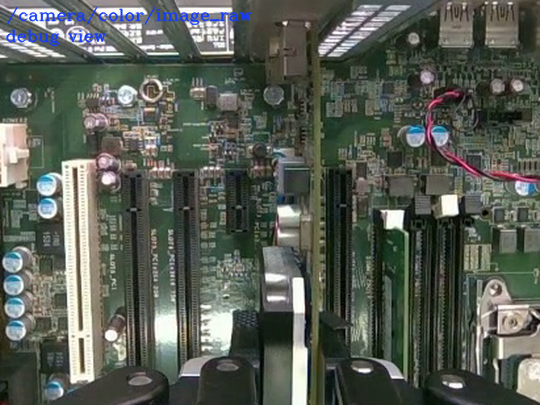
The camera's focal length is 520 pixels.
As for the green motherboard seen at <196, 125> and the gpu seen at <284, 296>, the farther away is the green motherboard.
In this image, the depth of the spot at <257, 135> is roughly 20.8 cm.
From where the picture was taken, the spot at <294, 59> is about 13.1 cm away.
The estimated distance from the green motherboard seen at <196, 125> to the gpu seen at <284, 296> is 9.8 cm.
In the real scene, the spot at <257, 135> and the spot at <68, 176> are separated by 7.4 cm, point to point.
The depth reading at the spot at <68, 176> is 19.4 cm.
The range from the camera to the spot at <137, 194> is 20.3 cm.
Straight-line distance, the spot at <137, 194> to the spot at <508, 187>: 15.2 cm.
